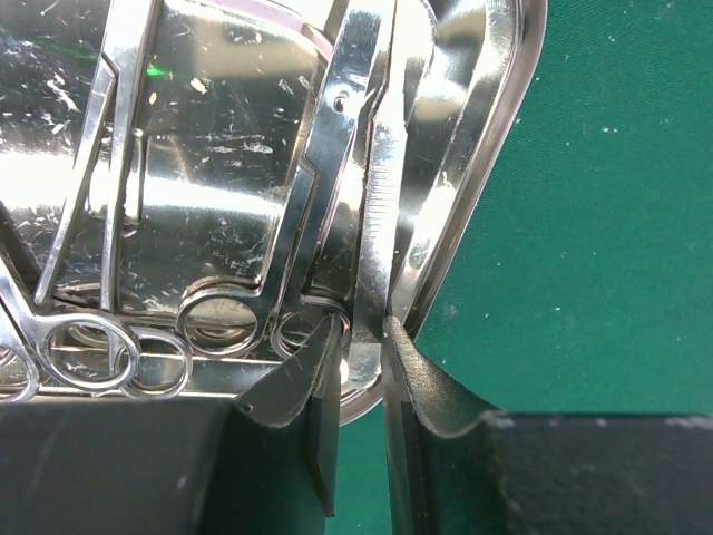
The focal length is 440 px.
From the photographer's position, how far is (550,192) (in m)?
0.14

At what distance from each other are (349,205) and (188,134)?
1.80 inches

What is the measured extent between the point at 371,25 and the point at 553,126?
63mm

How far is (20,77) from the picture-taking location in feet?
0.31

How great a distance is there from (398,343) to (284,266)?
0.141 ft

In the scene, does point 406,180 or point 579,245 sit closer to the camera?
point 406,180

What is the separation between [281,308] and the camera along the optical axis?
0.460ft

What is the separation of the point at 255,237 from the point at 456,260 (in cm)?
6.6

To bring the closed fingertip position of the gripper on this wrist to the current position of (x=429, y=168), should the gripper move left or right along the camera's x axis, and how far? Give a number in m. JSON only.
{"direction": "right", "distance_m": 0.020}

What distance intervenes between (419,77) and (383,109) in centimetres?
1.2

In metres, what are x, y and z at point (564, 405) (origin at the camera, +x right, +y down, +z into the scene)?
(0.092, 0.061, 0.202)

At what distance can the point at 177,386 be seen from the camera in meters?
0.14

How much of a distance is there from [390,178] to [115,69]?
0.07 metres

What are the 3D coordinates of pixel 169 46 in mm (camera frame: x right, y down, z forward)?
(-45, -52, 99)

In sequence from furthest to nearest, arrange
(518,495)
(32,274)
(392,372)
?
(32,274) → (392,372) → (518,495)

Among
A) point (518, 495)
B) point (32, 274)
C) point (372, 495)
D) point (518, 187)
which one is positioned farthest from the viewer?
point (372, 495)

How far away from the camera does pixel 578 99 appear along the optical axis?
12.7 cm

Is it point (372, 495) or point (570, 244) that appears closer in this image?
point (570, 244)

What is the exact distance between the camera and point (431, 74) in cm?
11.4

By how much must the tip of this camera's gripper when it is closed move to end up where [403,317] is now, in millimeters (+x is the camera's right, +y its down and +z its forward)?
(15, -3, 3)

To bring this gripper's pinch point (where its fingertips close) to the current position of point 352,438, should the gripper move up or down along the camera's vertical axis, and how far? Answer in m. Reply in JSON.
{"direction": "down", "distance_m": 0.050}

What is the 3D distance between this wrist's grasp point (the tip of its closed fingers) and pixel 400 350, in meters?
0.04

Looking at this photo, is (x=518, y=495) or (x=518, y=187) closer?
(x=518, y=495)

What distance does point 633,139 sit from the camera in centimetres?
13.8

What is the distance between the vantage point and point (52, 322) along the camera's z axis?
125 millimetres

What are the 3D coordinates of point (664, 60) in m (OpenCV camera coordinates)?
(0.087, -0.062, 0.126)

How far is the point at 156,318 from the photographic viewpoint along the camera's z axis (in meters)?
0.13
